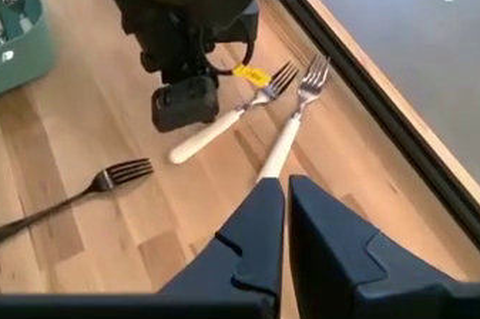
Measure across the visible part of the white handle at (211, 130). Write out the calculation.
Physical size ≈ 9.2 cm
Edge pixels: (171, 160), (240, 109)
Apparent size = √((240 − 171)² + (160 − 109)²) = 86 px
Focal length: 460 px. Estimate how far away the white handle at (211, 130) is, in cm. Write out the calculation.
Distance from the camera = focal length × physical size ÷ apparent size = 460 × 9.2 ÷ 86 = 49.2 cm
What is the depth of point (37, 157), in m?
0.48
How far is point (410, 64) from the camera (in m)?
1.61
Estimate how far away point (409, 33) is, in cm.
168.0
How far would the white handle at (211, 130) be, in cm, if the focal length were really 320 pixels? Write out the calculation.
Distance from the camera = focal length × physical size ÷ apparent size = 320 × 9.2 ÷ 86 = 34.2 cm
